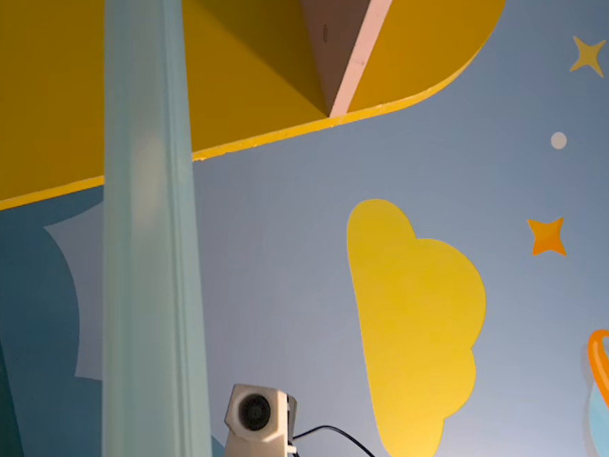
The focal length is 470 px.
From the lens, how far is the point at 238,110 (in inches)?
14.10

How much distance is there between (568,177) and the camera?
2.634ft

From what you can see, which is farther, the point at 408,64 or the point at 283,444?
the point at 408,64

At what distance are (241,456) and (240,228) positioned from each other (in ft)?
1.46

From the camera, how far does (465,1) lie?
0.41 metres

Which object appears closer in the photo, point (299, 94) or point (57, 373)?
point (299, 94)

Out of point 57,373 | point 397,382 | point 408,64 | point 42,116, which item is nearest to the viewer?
point 42,116

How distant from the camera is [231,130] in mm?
354

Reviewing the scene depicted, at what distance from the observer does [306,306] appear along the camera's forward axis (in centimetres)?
70.3

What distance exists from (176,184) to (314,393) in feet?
2.07

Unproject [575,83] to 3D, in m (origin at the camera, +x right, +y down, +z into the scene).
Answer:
(0.348, -0.171, 0.824)

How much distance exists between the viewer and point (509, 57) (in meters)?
0.81

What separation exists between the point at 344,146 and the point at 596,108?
340 mm

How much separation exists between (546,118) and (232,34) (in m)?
0.57

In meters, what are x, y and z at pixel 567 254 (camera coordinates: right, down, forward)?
(0.348, 0.046, 0.786)

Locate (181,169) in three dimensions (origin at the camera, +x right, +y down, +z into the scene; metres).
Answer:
(-0.027, -0.012, 0.104)

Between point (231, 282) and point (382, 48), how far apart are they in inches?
15.21

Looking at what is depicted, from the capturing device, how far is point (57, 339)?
2.010 ft

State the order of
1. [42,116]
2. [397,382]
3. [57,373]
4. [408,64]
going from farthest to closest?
[397,382]
[57,373]
[408,64]
[42,116]

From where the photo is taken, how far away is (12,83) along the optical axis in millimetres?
338

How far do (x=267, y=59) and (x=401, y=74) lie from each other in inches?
3.65

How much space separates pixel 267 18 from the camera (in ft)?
1.25

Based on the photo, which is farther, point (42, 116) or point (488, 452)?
point (488, 452)
